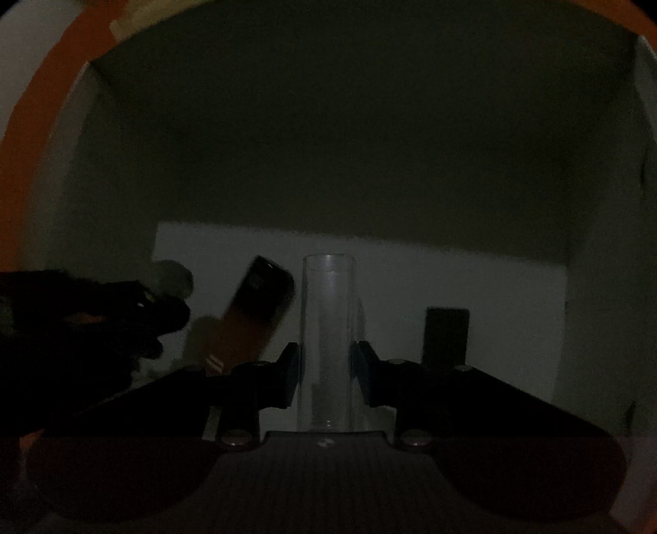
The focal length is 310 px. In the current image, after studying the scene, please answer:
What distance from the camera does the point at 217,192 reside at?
21.0 cm

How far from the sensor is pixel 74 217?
0.147 meters

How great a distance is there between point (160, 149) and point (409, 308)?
23.4 cm

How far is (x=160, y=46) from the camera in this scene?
124 millimetres

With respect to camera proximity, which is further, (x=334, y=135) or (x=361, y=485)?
(x=334, y=135)

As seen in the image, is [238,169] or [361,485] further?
[238,169]

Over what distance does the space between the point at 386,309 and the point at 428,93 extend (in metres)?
0.135

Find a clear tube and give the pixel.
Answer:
(328, 328)

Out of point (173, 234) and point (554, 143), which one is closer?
point (554, 143)

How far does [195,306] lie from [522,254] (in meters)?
0.224

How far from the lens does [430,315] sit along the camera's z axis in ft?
0.548

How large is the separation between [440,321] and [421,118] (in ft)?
0.426

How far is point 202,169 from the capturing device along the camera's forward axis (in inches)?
8.51

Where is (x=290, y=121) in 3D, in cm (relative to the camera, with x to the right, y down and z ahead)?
(-3.0, -11.2, 19.5)

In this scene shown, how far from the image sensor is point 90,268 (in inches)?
6.64

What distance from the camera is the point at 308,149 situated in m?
0.196

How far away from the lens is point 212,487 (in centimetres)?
4.0

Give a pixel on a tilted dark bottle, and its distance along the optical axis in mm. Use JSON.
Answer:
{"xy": [258, 304], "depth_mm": 180}

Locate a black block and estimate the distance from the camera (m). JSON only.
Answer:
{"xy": [445, 333], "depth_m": 0.163}

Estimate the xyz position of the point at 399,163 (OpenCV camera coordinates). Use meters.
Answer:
(0.043, -0.074, 0.182)
